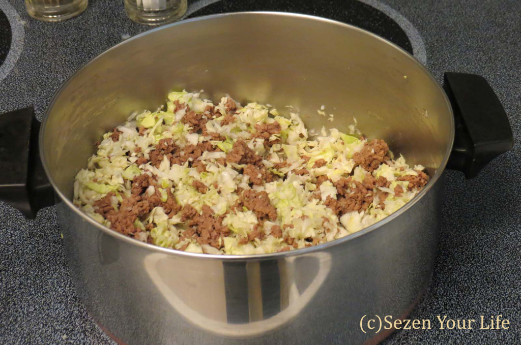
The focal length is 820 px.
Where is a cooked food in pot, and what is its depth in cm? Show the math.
Pixel: (238, 180)
Edges: (79, 175), (426, 182)
Size in the image = √((426 − 79)² + (182 − 175)²) = 347 px
Physical size ≈ 25.7 cm
Depth = focal length × physical size ÷ size in the image = 820 × 25.7 ÷ 347 = 60.7 cm
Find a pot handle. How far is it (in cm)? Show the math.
Pixel: (475, 123)
Edges: (468, 73), (482, 167)
Size in the image = √((482 − 468)² + (167 − 73)²) = 95 px
Physical size ≈ 6.0 cm
Depth = focal length × physical size ÷ size in the image = 820 × 6.0 ÷ 95 = 51.8 cm
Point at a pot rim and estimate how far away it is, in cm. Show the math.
Pixel: (272, 254)
Edges: (44, 164), (454, 135)
Size in the image = √((454 − 44)² + (164 − 135)²) = 411 px
Physical size ≈ 22.3 cm
Depth = focal length × physical size ÷ size in the image = 820 × 22.3 ÷ 411 = 44.5 cm
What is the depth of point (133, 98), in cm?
63.3
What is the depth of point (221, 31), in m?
0.618
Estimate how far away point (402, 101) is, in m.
0.596
